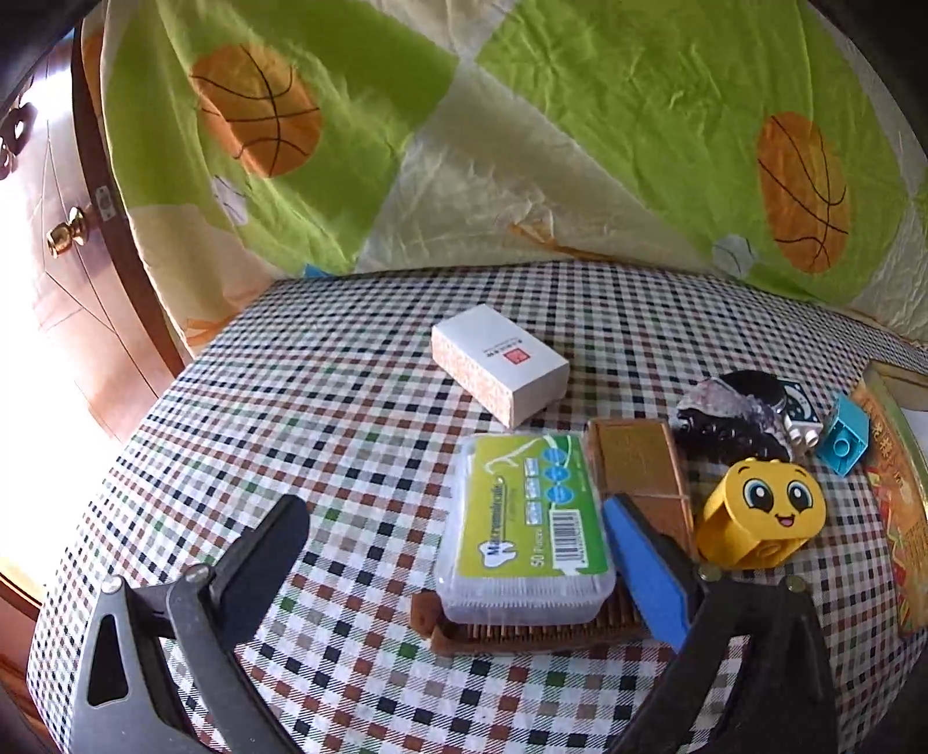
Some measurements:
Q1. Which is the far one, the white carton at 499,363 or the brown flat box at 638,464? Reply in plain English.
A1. It would be the white carton.

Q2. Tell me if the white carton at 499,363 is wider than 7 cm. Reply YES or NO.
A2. NO

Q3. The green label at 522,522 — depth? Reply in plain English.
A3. 10.5 cm or so.

